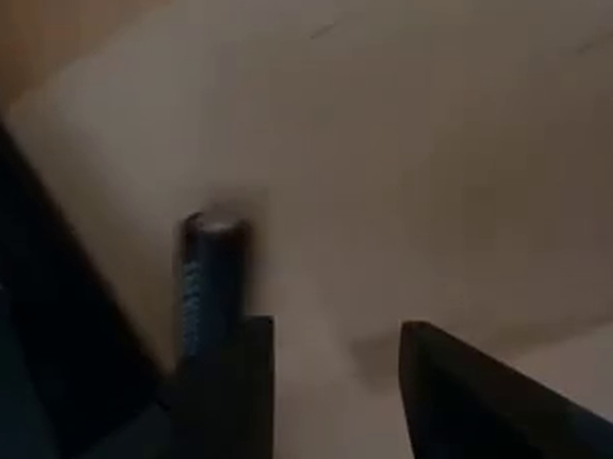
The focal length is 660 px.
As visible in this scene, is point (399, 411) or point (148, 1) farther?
point (399, 411)

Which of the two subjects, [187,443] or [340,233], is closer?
[187,443]

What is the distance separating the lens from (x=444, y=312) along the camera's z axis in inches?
5.27

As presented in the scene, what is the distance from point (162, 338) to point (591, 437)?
0.103 metres

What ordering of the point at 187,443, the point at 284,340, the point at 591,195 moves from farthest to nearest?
the point at 284,340, the point at 591,195, the point at 187,443

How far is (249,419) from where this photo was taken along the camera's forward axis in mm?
76

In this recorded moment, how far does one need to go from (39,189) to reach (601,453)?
0.118 m

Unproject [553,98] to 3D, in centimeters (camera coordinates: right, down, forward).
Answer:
(4.2, -2.3, 11.5)

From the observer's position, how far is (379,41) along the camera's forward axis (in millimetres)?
116

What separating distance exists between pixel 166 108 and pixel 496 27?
6.2cm

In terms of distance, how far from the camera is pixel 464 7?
112 millimetres

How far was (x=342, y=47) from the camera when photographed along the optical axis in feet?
0.387

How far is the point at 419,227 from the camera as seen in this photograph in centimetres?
12.8

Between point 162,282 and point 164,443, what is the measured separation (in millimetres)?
82

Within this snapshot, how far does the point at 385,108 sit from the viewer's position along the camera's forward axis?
0.121 metres

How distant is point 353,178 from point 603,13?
0.165ft

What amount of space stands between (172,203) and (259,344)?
5.2 cm

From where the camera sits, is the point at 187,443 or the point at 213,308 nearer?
the point at 187,443

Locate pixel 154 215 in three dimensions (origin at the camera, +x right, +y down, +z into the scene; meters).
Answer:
(-0.032, -0.003, 0.137)

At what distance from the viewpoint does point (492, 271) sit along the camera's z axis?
0.129 m

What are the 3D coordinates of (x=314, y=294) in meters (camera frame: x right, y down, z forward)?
(0.001, 0.014, 0.138)

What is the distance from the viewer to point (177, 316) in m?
0.143

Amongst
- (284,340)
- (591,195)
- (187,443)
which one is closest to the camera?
(187,443)
